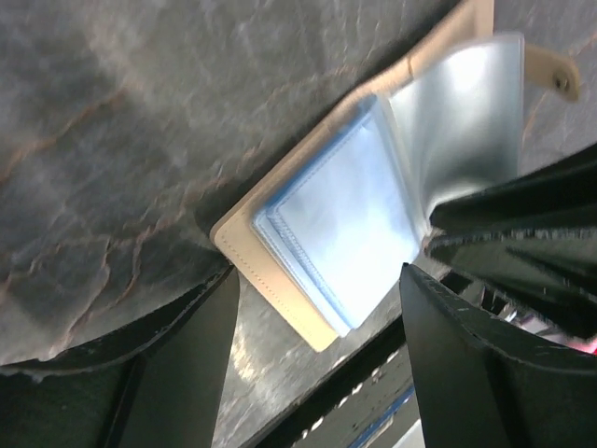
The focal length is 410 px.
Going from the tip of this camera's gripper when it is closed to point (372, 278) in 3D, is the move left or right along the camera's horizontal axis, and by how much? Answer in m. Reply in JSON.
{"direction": "right", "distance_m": 0.029}

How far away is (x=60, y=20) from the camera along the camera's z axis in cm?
9.4

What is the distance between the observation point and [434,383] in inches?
4.05

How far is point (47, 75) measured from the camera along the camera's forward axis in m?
0.097

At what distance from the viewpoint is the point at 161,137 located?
118 millimetres

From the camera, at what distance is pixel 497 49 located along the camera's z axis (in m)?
0.172

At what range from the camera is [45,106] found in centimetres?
9.9

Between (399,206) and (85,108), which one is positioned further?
(399,206)

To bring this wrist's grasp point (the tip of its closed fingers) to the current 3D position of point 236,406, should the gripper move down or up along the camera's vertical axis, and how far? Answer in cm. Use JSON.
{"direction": "down", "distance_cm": 6.5}

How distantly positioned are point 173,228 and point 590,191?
0.172 m

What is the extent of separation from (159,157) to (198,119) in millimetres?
16

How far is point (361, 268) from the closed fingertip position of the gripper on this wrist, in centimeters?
4.3

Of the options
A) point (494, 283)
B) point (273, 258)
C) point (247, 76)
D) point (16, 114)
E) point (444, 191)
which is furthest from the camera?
point (444, 191)

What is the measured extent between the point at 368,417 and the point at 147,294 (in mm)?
210

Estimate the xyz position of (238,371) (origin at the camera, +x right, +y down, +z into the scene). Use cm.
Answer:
(-2.6, 6.5, 17.9)

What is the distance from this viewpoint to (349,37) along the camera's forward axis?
14.5 centimetres

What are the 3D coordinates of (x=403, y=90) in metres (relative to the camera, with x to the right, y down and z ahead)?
(0.042, -0.054, 0.160)

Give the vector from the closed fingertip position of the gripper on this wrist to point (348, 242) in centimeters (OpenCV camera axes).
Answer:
(1.4, -1.1, 2.4)

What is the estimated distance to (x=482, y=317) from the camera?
0.308 ft

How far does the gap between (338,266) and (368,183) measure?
0.125 ft

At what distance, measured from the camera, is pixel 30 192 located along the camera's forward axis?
0.104 meters

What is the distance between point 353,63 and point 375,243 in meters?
0.079

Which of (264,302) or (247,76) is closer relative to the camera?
(247,76)

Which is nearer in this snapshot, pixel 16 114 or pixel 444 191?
pixel 16 114

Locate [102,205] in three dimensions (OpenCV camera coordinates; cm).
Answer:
(-5.4, -0.5, 11.6)

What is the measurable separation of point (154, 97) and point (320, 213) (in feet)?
0.233

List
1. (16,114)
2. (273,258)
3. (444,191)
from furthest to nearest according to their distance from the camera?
1. (444,191)
2. (273,258)
3. (16,114)
